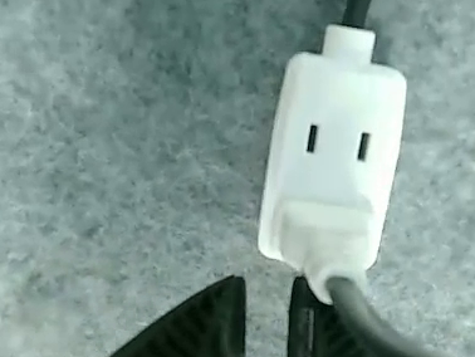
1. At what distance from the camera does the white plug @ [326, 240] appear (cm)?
Close to 11.5 centimeters.
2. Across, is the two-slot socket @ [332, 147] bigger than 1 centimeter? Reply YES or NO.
YES
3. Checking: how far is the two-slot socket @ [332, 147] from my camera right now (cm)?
Approximately 12.8 centimeters.
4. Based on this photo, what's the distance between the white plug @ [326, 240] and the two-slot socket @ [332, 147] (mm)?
Looks like 24 millimeters.
